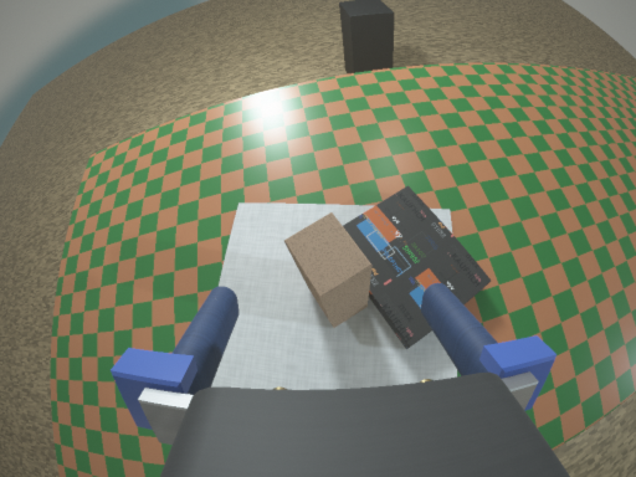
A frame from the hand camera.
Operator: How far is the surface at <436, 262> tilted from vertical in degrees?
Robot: 90 deg
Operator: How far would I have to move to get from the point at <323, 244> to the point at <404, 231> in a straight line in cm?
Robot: 13.5 centimetres
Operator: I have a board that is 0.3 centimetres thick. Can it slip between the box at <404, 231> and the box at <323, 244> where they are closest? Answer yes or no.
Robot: yes
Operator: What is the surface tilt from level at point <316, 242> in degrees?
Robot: 0 deg
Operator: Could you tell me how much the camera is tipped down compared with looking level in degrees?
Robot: 63 deg
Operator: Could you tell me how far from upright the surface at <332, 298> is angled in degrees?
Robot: 0 deg
